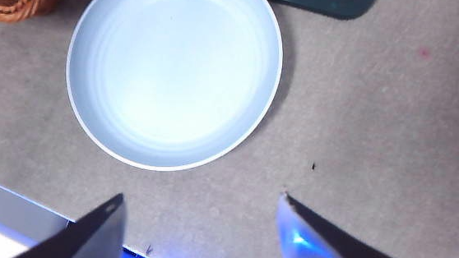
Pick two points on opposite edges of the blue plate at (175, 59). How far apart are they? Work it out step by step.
Physical size ≈ 19.5 cm
Edge pixels: (67, 63), (281, 63)
Size in pixels = 281 − 67 = 214 px
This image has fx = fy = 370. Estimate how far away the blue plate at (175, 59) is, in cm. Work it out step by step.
Depth = focal length × physical size / size in pixels = 370 × 19.5 / 214 = 33.7 cm
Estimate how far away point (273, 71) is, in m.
0.32
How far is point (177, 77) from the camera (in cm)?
35.3
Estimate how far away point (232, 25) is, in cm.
35.1
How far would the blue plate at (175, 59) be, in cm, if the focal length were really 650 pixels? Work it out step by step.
Depth = focal length × physical size / size in pixels = 650 × 19.5 / 214 = 59.2 cm
